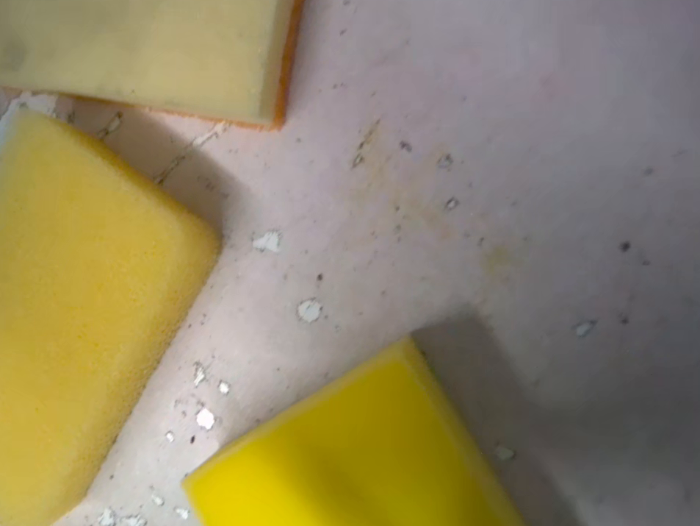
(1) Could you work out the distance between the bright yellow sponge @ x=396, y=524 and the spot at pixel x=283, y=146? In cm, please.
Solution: 9.9 cm.
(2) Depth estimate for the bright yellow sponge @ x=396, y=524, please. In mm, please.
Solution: 115 mm.
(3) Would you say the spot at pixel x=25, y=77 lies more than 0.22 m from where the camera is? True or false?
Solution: False.
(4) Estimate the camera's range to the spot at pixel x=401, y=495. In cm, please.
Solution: 11.5 cm.
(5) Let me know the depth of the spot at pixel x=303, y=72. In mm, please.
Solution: 147 mm.
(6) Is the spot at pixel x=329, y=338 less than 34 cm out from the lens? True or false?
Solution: True.
